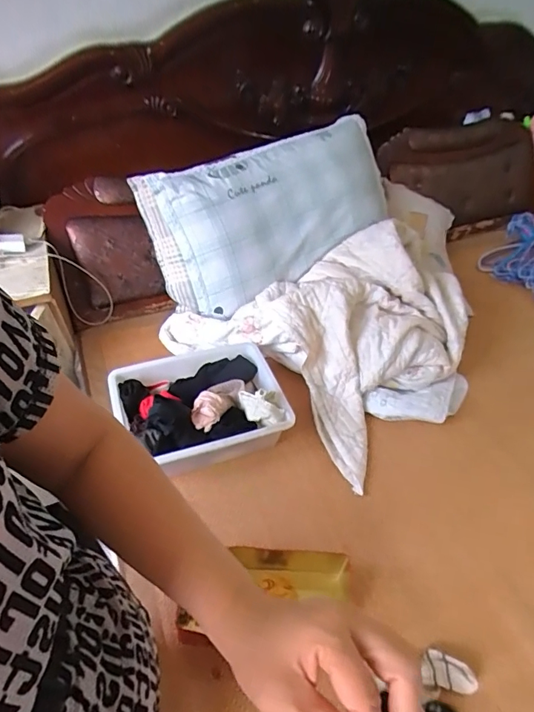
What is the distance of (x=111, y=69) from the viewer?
1136 mm

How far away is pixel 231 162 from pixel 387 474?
89.8 centimetres

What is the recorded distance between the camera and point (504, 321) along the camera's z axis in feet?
4.392

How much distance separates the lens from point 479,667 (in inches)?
29.34

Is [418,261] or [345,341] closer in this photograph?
[345,341]

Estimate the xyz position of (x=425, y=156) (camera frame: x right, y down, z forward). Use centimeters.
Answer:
(55.3, -69.6, 156.1)

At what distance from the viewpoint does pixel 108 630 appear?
34.6cm

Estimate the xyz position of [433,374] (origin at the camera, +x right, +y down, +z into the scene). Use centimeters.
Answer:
(41.6, 4.6, 111.6)

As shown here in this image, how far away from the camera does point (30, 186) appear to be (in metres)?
1.245

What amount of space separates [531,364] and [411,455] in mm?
451

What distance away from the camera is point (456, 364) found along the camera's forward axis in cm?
113.3

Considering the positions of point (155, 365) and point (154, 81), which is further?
point (154, 81)

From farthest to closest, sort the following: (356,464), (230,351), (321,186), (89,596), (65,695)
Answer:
1. (321,186)
2. (230,351)
3. (356,464)
4. (89,596)
5. (65,695)

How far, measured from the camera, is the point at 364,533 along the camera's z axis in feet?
2.967

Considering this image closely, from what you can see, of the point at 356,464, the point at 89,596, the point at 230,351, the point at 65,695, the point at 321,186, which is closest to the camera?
the point at 65,695

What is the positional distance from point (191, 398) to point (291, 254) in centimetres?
50.4

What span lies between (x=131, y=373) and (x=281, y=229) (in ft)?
1.812

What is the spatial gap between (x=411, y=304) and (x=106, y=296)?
830 mm

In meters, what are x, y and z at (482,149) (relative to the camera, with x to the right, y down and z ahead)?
(0.770, -0.736, 1.596)

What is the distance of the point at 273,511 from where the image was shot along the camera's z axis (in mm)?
943

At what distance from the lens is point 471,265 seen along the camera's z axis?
1.495 m

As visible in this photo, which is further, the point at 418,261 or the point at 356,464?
the point at 418,261

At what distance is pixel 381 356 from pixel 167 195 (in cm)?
66.6
